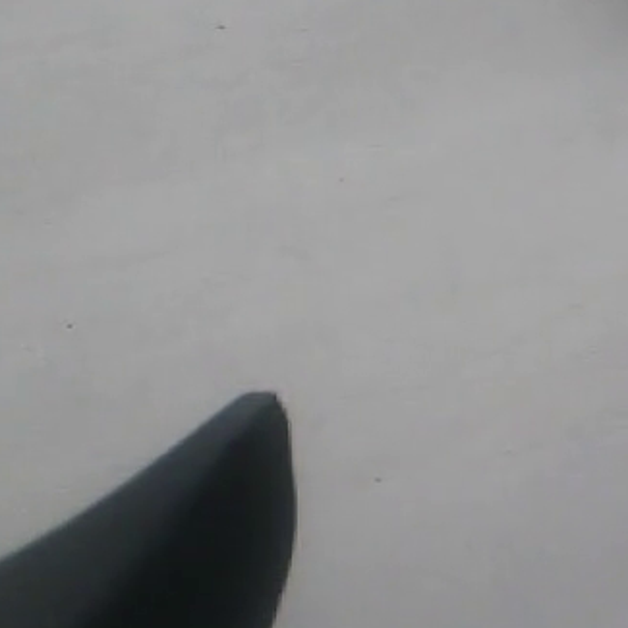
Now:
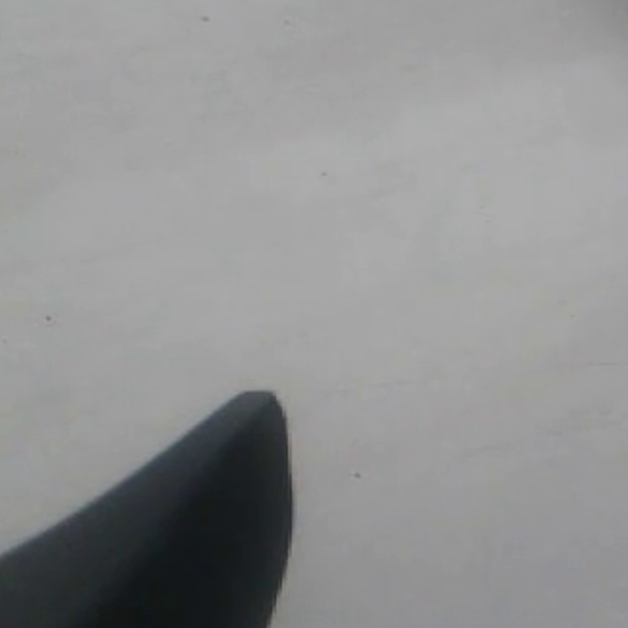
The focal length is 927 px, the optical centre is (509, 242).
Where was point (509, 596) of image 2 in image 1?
[525, 600]
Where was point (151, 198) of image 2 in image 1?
[168, 205]
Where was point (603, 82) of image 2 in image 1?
[617, 84]
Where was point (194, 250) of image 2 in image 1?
[210, 256]
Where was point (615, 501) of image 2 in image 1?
out of view
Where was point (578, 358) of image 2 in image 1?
[593, 361]
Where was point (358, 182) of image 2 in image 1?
[372, 187]
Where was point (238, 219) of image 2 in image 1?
[254, 225]
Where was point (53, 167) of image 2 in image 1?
[71, 175]
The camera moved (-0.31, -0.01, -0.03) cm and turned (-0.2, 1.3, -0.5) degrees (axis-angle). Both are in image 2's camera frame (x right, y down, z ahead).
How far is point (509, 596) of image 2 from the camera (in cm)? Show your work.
Same point in image 1: (525, 600)
Lens distortion: small
Without the rotation = (525, 600) rotated by (0.2, -1.3, 0.5) degrees = (501, 596)
Disparity in x = 501 − 509 = -8 px, too small to triangulate
Estimated depth ≈ 33.6 cm
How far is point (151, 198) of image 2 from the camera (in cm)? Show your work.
Same point in image 1: (168, 205)
Lens distortion: small
Without the rotation = (168, 205) rotated by (0.2, -1.3, 0.5) degrees = (144, 198)
Disparity in x = 144 − 151 = -7 px, too small to triangulate
Estimated depth ≈ 40.9 cm
